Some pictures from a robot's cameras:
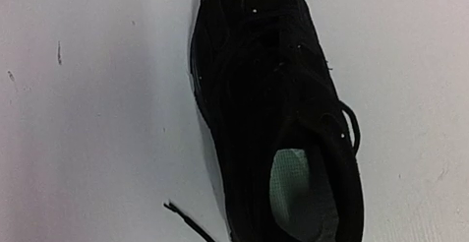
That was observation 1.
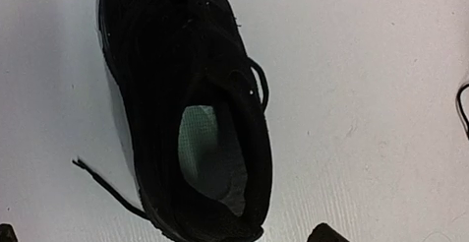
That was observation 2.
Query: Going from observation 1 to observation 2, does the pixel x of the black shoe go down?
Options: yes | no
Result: yes
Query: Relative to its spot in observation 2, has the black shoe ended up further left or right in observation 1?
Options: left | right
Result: right
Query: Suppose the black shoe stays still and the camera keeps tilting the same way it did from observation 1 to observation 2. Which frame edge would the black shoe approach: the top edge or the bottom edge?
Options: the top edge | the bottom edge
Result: the top edge
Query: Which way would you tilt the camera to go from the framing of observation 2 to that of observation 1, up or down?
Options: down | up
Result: up
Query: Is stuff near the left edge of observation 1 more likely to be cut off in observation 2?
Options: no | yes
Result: yes
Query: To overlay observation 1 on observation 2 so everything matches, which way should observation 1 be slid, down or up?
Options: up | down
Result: up
